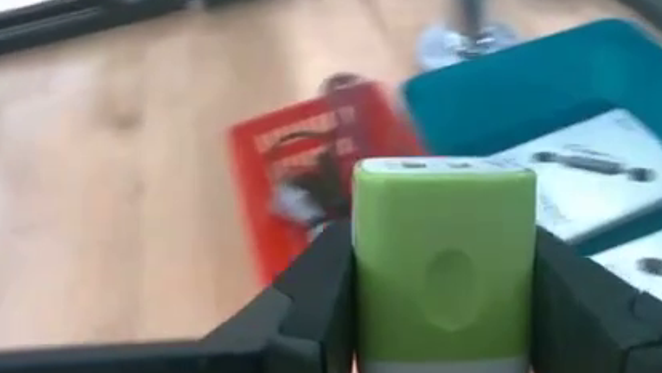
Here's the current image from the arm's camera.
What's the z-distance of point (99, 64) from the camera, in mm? It's 580 mm away.
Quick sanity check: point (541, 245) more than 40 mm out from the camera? Yes
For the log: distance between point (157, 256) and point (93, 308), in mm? Looks like 49 mm.
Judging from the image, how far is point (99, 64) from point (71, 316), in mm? Estimated: 316 mm.
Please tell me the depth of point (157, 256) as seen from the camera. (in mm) Its depth is about 379 mm.
